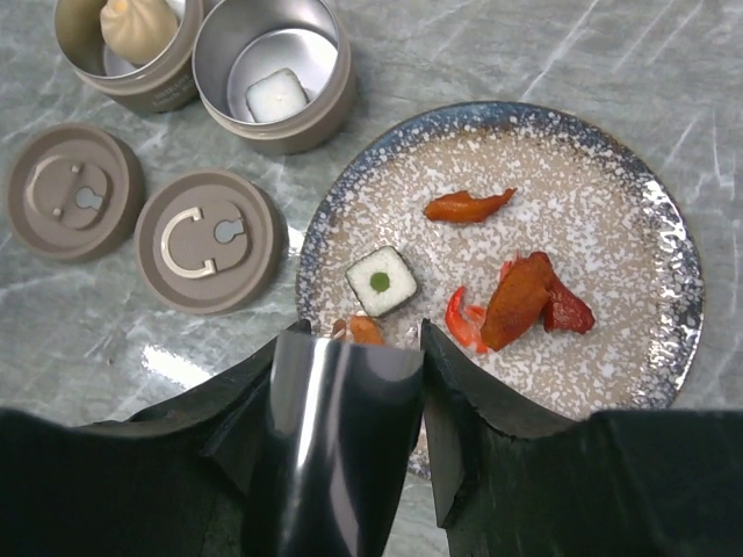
Question: Is the target, the round stoneware plate near (x=604, y=209), left or right of where the fingers are?
Answer: right

